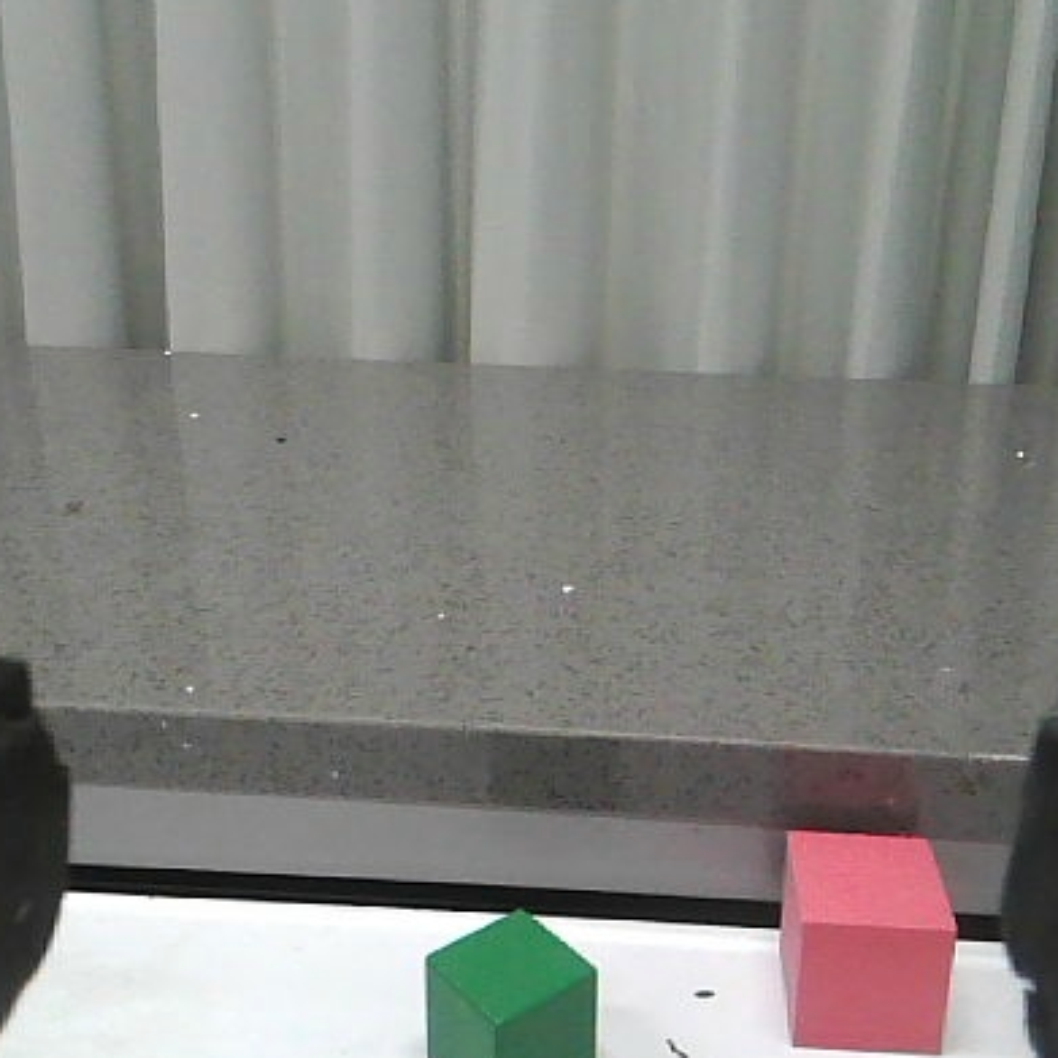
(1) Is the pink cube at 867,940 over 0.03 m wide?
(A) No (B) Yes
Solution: B
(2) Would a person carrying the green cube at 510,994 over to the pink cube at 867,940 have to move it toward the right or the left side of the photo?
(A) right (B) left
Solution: A
